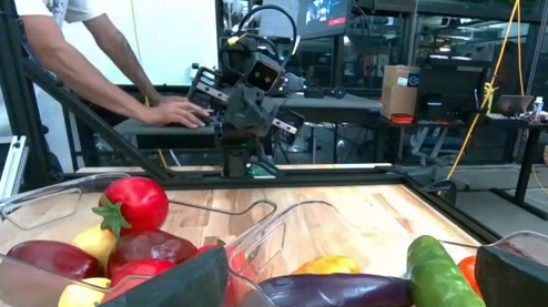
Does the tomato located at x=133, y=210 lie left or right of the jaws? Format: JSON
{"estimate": "left"}
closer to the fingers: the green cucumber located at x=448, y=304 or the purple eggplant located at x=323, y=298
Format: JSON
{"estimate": "green cucumber"}
